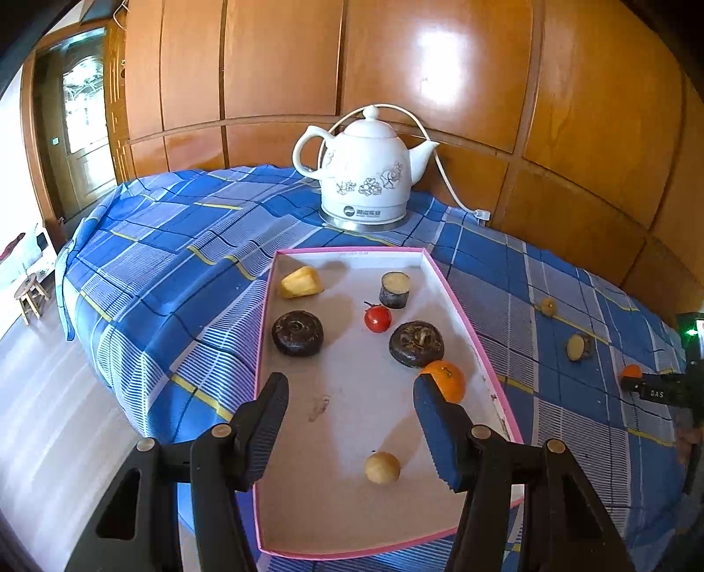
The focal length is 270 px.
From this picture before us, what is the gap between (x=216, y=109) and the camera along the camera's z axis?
0.567 meters

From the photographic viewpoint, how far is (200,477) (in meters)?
0.051

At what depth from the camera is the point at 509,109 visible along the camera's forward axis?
33.7 centimetres

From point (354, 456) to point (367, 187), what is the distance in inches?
13.41

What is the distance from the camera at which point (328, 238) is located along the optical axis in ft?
1.275

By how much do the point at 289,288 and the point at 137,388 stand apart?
0.193 meters

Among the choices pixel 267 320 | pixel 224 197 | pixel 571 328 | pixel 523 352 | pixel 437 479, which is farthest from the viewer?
pixel 224 197

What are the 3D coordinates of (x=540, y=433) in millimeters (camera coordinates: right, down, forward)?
(178, 119, 186)

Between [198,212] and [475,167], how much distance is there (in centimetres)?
56.4

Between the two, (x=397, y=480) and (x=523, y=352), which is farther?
(x=523, y=352)

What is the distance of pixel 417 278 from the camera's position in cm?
32.8

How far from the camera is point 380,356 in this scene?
242 mm

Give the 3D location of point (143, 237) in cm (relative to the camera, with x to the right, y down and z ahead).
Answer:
(-40.1, -13.3, 39.8)

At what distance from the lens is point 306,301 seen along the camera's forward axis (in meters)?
0.288

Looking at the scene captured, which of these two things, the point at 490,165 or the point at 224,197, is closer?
the point at 490,165

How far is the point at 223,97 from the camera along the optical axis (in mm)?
535

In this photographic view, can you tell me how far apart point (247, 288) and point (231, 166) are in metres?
0.612
